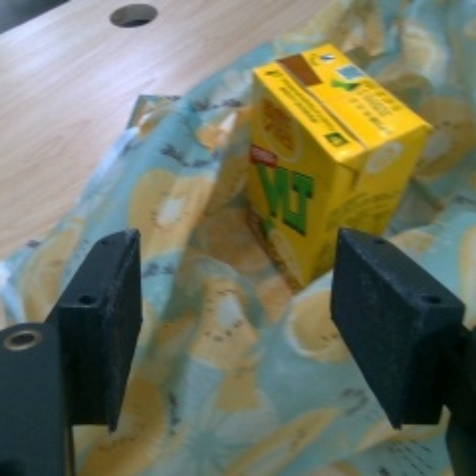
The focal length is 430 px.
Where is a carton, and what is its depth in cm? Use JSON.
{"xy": [326, 149], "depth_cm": 15.2}
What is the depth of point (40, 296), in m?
0.18
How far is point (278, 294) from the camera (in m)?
0.23
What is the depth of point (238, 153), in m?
0.20
